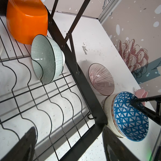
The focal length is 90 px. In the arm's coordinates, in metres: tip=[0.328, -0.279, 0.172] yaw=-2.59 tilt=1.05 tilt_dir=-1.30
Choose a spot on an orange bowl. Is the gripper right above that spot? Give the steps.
Orange bowl: at (26, 20)
Where the gripper would land: (39, 132)
Error right in the image: about -0.081 m
Error up in the image: about 0.222 m
Image right, in the arm's axes = (cos(yaw), sin(yaw)) = (cos(-2.59), sin(-2.59)) = (-0.852, -0.524)
Image up, in the arm's axes = (-sin(yaw), cos(yaw)) = (0.524, -0.852)
Move = error right * image right + error up * image up = -0.081 * (-0.852, -0.524) + 0.222 * (0.524, -0.852) = (0.185, -0.147) m
New position = tip + move = (0.328, -0.279) + (0.185, -0.147) = (0.513, -0.426) m
Distance to move = sqrt(0.185^2 + (-0.147)^2) = 0.236 m
Lined up (within 0.02 m)? 0.236 >= 0.02, so no
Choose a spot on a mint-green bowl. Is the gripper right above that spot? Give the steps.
Mint-green bowl: at (46, 58)
Where the gripper would land: (39, 132)
Error right in the image: about -0.015 m, after correcting for the viewing angle (in raw pixels, the point is right of the landing spot)
Error up in the image: about 0.161 m
Image right, in the arm's axes = (cos(yaw), sin(yaw)) = (cos(-2.59), sin(-2.59)) = (-0.852, -0.524)
Image up, in the arm's axes = (-sin(yaw), cos(yaw)) = (0.524, -0.852)
Move = error right * image right + error up * image up = -0.015 * (-0.852, -0.524) + 0.161 * (0.524, -0.852) = (0.097, -0.129) m
New position = tip + move = (0.328, -0.279) + (0.097, -0.129) = (0.425, -0.408) m
Distance to move = sqrt(0.097^2 + (-0.129)^2) = 0.161 m
Lined up (within 0.02 m)? 0.161 >= 0.02, so no
